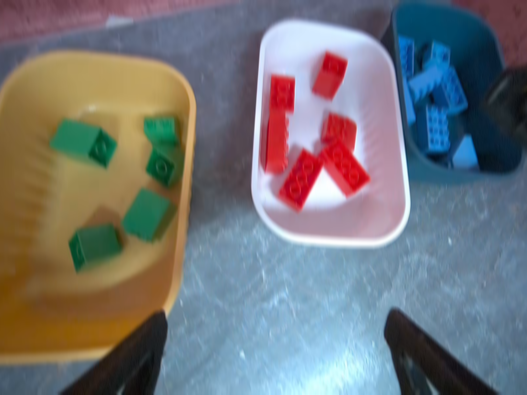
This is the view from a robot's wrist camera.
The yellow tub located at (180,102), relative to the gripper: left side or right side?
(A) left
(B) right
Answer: (A)
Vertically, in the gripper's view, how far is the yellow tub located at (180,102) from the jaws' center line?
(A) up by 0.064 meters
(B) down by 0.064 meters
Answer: (A)
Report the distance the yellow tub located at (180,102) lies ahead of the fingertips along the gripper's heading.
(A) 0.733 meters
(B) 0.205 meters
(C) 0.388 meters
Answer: (B)
